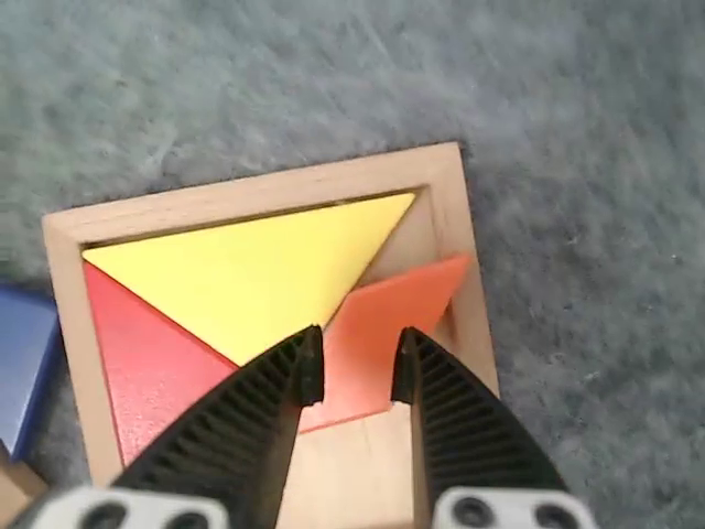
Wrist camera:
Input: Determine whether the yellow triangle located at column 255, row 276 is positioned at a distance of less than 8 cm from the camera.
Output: No.
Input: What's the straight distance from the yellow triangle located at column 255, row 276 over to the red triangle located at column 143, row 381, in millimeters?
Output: Approx. 46 mm.
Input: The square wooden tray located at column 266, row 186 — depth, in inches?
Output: Approx. 5.8 in.
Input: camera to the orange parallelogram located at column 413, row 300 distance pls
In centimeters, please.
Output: Approx. 14.2 cm.
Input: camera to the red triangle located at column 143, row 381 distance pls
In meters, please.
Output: Approx. 0.150 m.
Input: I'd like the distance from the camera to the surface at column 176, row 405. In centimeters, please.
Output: Approx. 15.0 cm.
